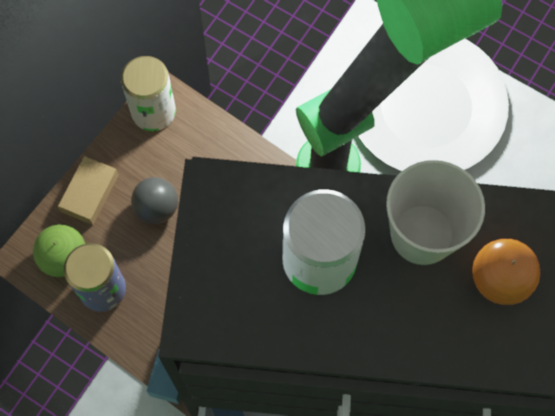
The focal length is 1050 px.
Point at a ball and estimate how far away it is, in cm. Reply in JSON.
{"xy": [154, 200], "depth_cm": 146.4}
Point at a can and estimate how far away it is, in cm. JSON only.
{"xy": [148, 93], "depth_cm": 145.3}
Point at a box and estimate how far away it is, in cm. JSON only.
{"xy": [88, 190], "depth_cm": 150.8}
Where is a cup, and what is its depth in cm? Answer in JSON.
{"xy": [434, 211], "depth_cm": 107.3}
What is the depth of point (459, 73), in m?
1.595
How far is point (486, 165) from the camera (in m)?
1.554
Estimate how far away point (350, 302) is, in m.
1.046
